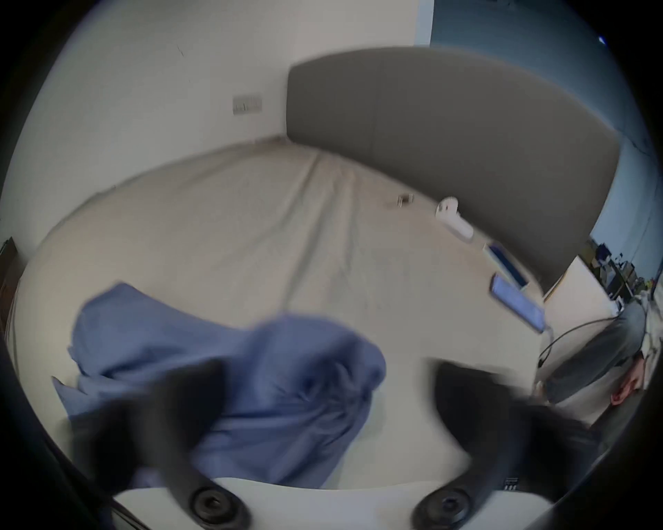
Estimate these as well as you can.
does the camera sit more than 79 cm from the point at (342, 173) no
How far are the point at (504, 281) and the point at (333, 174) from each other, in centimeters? approx. 58.6 cm
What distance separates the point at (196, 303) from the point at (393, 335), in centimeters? approx. 27.1 cm
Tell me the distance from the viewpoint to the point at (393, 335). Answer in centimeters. approx. 23.2 cm
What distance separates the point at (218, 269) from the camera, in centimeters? approx. 27.8 cm
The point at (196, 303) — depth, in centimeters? approx. 23.1 cm
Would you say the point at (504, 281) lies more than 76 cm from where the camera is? no
